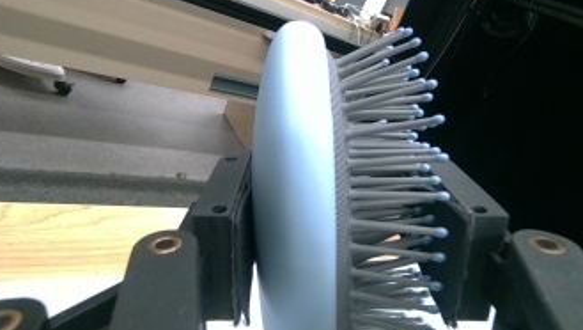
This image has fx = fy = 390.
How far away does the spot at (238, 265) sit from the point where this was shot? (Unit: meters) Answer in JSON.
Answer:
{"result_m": 0.081}
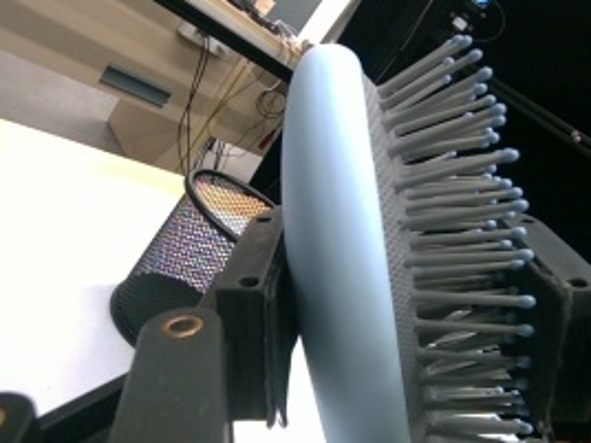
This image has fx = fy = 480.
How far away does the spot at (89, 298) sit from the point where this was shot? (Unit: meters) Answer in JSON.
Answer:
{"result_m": 0.304}
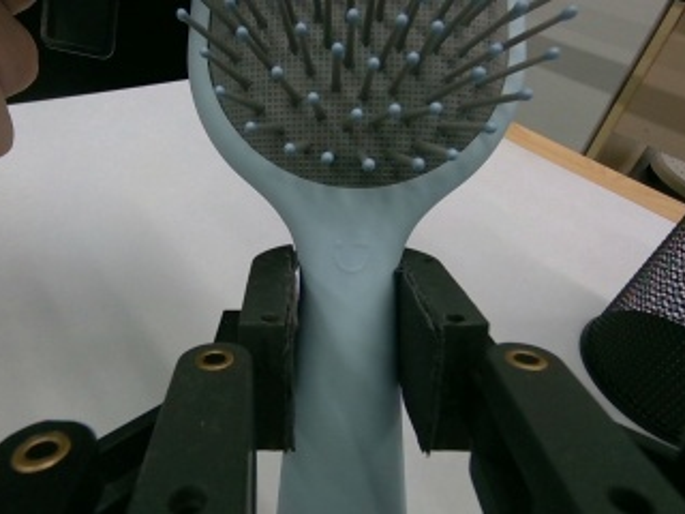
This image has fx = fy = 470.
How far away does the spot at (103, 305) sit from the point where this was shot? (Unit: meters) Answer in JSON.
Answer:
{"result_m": 0.217}
